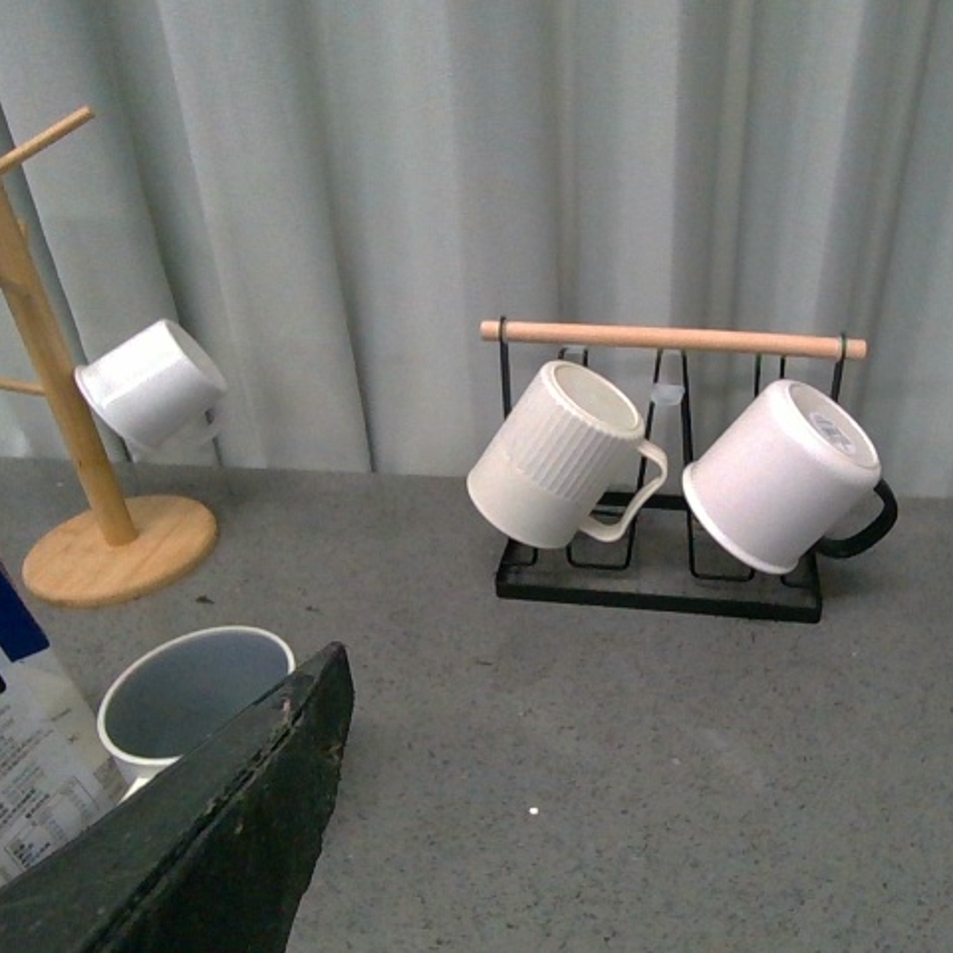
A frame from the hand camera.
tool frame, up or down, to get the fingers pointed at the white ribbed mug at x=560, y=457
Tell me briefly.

The gripper should go down.

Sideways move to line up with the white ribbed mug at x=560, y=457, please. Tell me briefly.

Something like 1.2 inches to the left.

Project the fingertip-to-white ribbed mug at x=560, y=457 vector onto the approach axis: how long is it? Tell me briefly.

It's 13.5 inches.

